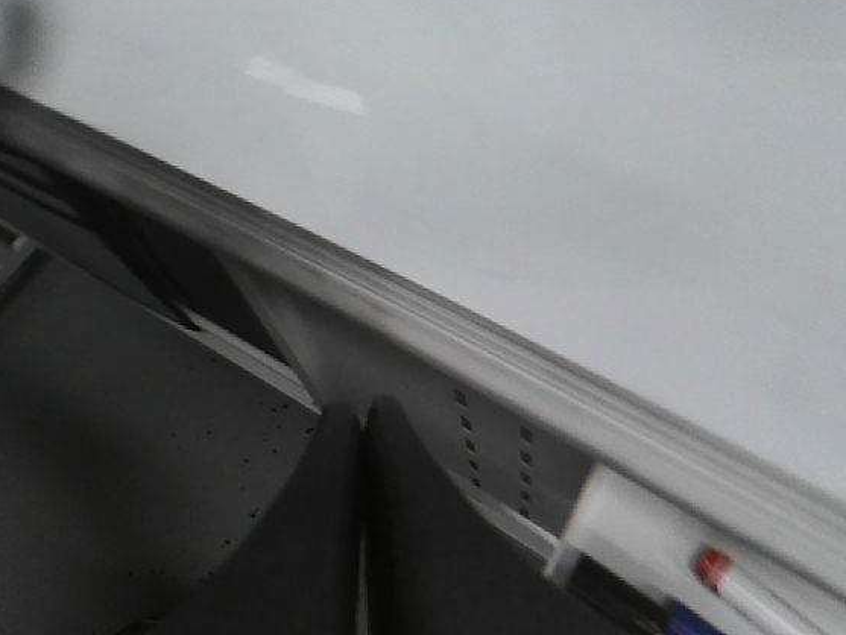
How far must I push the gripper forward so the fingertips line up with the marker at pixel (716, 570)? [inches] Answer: The forward offset of the marker at pixel (716, 570) from the gripper's fingertips along the gripper's pointing direction is 5.5 in.
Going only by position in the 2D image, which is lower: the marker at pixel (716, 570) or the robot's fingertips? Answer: In the 2D image, the marker at pixel (716, 570) appears lower than the robot's fingertips.
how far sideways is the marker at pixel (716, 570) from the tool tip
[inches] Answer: I need to move sideways to line up with the marker at pixel (716, 570), and the move is 5.7 in right.
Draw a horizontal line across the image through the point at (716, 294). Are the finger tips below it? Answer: Yes.
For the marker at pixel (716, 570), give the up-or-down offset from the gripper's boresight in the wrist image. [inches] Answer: The up/down offset of the marker at pixel (716, 570) from the tool axis, in the end effector's frame, is 6.2 in down.
